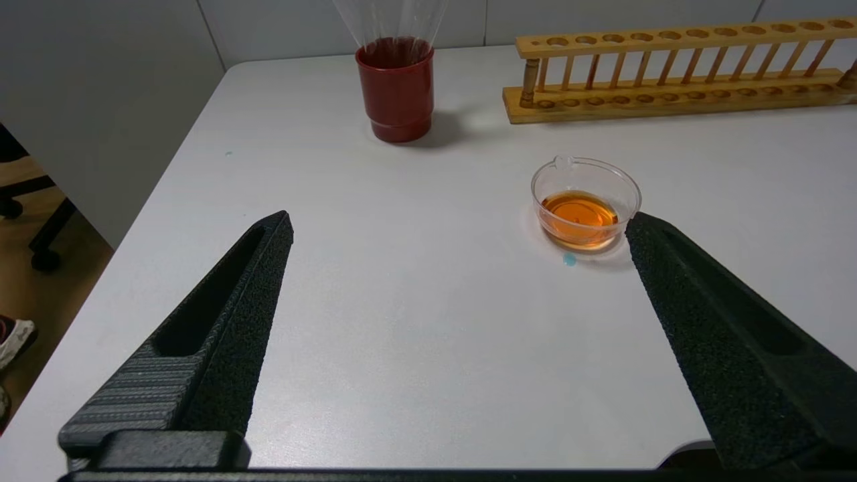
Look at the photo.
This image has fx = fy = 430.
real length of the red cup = 110 mm
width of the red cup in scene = 74 mm
